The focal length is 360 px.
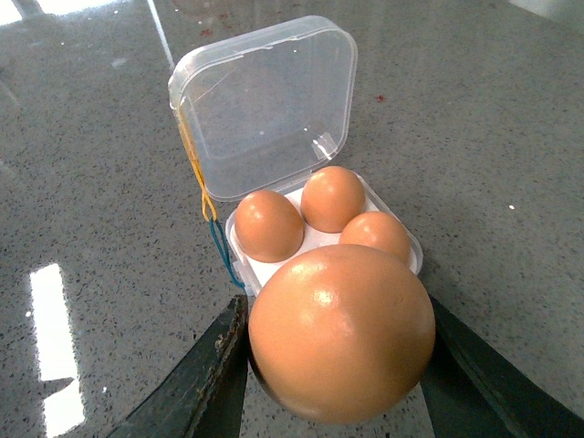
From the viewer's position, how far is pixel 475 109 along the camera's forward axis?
1.165 ft

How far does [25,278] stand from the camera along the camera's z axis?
0.864 feet

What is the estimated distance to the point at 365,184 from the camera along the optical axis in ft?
0.800

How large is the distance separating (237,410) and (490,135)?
13.22 inches

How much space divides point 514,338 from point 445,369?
17.1 centimetres

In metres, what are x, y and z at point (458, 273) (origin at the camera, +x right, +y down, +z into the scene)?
(0.112, 0.034, 0.244)

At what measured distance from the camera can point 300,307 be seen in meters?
0.076

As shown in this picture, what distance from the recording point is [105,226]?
0.947 feet

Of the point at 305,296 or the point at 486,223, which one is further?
the point at 486,223

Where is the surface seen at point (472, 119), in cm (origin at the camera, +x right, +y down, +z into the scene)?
(17.2, -9.9, 34.6)

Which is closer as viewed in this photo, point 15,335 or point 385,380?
point 385,380

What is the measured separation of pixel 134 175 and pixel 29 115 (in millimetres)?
181

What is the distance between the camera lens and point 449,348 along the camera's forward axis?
76 millimetres

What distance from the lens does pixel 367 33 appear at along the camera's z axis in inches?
18.48

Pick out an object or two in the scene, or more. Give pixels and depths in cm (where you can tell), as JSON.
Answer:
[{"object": "open box", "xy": [264, 118]}, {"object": "egg", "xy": [342, 333], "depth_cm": 7.2}]

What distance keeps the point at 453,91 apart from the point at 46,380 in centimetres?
42.4

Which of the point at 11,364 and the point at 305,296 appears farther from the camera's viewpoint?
the point at 11,364

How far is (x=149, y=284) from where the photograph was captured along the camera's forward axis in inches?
9.99
